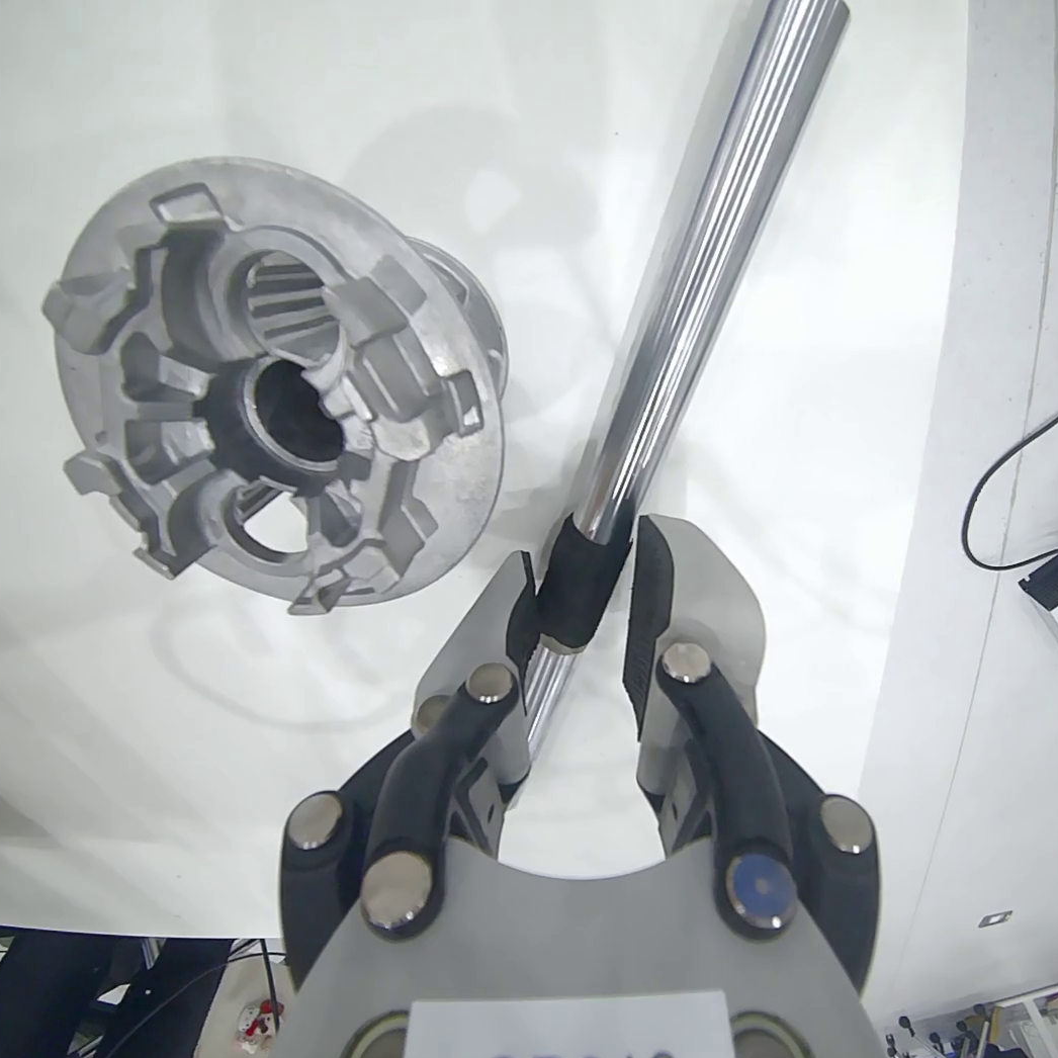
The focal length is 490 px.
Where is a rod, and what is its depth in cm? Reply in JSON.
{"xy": [798, 38], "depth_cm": 7.4}
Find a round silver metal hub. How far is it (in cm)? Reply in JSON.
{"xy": [213, 265], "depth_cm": 5.4}
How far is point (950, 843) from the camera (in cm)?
124.3
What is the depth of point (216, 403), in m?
0.06
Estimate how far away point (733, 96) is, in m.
0.08
